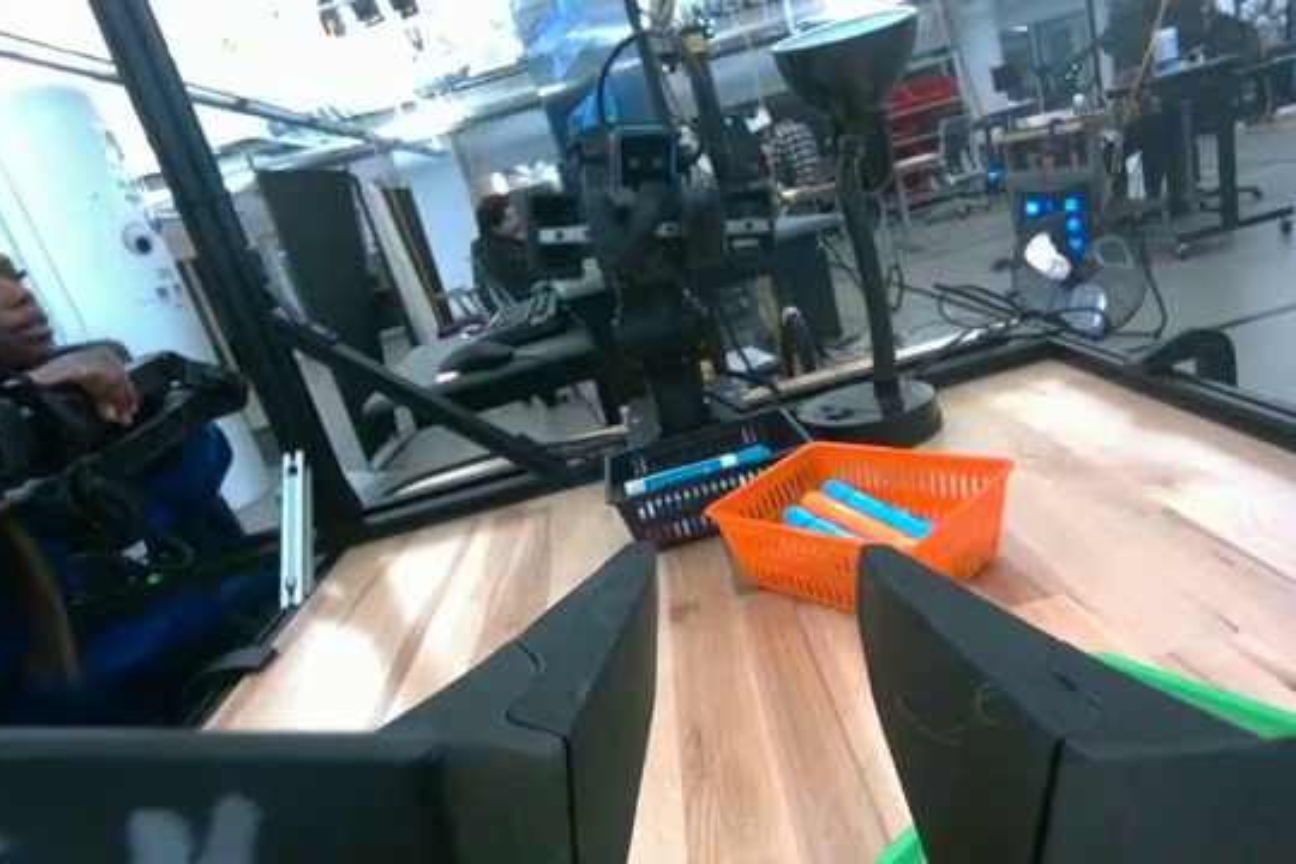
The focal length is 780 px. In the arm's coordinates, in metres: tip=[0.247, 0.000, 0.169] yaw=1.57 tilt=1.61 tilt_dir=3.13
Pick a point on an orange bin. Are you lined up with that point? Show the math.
Orange bin: at (812, 577)
Going straight down, the gripper lands: below the picture
Gap right in the picture ≈ 0.025 m
Gap up in the picture ≈ 0.300 m
Picture right, in the arm's axes = (cos(yaw), sin(yaw)) = (cos(1.57), sin(1.57)) = (0.001, 1.000)
Picture up, in the arm's axes = (-sin(yaw), cos(yaw)) = (-1.000, 0.001)
Move = gap right × picture right + gap up × picture up = 0.025 × (0.001, 1.000) + 0.300 × (-1.000, 0.001) = (-0.300, 0.025) m
Goal = tip + move = (0.247, 0.000) + (-0.300, 0.025) = (-0.053, 0.025) m
Distance to move = √((-0.300)² + 0.025²) = 0.301 m
Lined up (within 0.02 m)? 0.301 ≥ 0.02, so no
